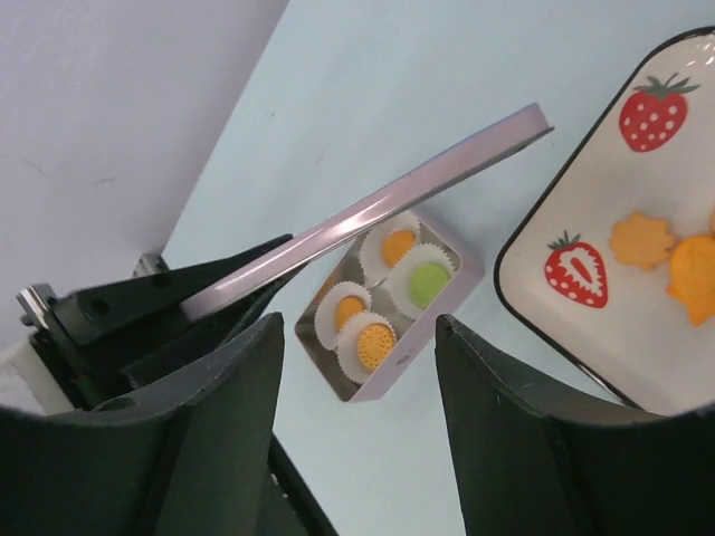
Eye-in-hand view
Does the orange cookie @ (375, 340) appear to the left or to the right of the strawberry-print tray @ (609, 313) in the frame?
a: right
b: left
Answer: b
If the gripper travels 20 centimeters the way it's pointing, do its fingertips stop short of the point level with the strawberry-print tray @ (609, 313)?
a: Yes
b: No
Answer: b
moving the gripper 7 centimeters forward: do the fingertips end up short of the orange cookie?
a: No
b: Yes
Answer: b
